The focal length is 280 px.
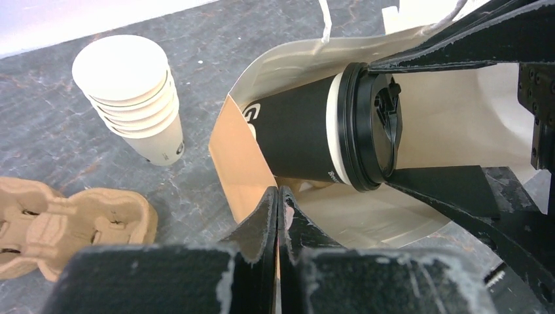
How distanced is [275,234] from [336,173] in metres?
0.099

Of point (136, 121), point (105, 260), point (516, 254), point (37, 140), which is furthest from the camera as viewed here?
point (37, 140)

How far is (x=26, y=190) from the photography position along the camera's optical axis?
323 mm

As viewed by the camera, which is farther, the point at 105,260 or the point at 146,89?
the point at 146,89

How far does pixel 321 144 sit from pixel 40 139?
1.537ft

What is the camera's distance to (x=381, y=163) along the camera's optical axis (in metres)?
0.176

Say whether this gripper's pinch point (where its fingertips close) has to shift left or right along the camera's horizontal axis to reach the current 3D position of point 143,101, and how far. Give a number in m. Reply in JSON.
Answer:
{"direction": "left", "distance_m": 0.138}

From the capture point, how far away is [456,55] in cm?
12.6

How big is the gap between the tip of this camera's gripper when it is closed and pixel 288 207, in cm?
4.0

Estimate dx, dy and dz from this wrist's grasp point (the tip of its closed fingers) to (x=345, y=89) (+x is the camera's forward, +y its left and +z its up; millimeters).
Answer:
(17, -40, 59)

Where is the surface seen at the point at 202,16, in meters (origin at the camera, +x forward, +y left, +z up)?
(0.586, 0.166, 0.296)

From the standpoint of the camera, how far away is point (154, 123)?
31.5 centimetres

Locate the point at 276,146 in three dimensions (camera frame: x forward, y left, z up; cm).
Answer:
(19.9, 0.4, 0.8)

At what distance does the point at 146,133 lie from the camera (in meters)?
0.324

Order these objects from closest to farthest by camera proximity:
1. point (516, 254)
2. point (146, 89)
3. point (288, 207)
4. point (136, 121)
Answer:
point (288, 207)
point (516, 254)
point (146, 89)
point (136, 121)

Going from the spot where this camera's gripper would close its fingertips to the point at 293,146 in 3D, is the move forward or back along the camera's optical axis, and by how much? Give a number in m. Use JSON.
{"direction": "forward", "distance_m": 0.040}

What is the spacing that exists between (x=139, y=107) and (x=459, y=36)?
0.908 feet

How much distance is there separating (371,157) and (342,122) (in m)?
0.028

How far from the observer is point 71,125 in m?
0.443

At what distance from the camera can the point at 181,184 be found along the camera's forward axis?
0.420 m

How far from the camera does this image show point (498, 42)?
108 millimetres

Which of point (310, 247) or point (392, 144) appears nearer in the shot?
point (310, 247)

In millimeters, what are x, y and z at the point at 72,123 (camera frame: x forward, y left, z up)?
(444, 332, 54)

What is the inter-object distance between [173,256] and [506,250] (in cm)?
16.4

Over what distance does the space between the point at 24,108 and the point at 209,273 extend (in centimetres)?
58.8

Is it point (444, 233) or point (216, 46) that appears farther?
point (216, 46)

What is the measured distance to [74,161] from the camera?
0.417 metres
